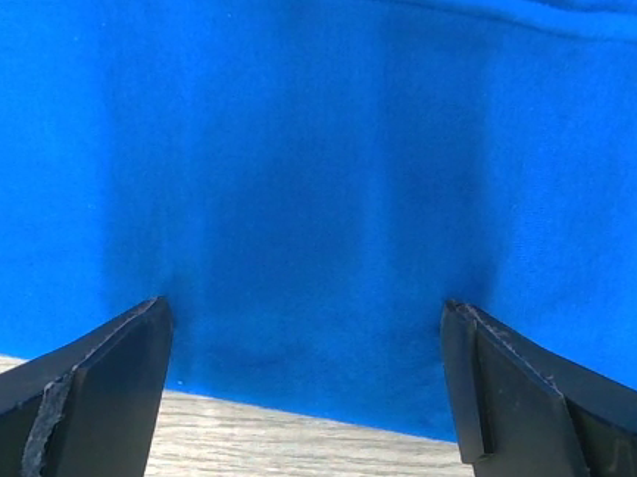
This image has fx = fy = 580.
(1) What's the spatial distance between the point at (215, 89) and the point at (69, 432) in meters?
Solution: 0.087 meters
(2) camera-to-point at (249, 245) minus camera-to-point at (589, 414) in meters?
Solution: 0.073 meters
(3) Which of these is closer to the viewer: the point at (69, 432) or the point at (215, 89)?
Solution: the point at (69, 432)
(4) how far away is the point at (627, 286) from the camera in this shot
Report lengths in meters.
Solution: 0.147 meters
